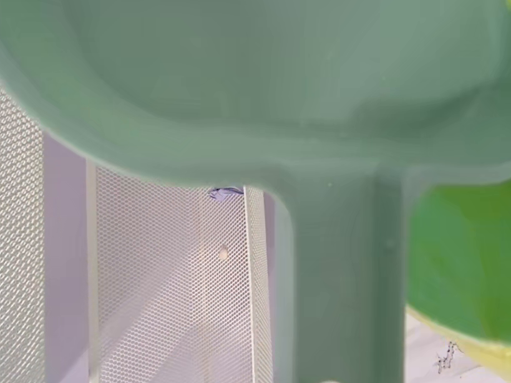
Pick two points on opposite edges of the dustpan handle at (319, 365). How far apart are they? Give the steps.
Actual span ≈ 2.7 cm
Edge pixels: (274, 365), (402, 366)
Span in the image = √((402 - 274)² + (366 - 365)²) = 128 px
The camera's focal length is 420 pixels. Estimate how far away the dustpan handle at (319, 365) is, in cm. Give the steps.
Distance = focal length × actual span / span in the image = 420 × 2.7 / 128 = 8.9 cm
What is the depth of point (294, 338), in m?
0.08
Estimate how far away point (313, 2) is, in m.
0.09
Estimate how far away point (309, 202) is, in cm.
8.2
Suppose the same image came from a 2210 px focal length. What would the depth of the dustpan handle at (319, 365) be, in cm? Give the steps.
Distance = focal length × actual span / span in the image = 2210 × 2.7 / 128 = 46.6 cm
